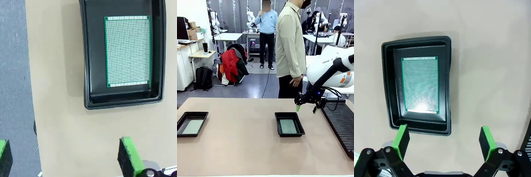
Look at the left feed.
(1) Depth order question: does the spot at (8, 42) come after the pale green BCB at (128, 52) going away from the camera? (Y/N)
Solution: Y
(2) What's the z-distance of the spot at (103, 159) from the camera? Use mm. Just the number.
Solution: 406
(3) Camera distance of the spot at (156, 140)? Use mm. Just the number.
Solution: 406
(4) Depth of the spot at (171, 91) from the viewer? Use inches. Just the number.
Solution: 14.7
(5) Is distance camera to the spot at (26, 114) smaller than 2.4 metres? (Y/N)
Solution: Y
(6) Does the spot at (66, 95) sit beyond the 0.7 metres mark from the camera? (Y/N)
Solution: N
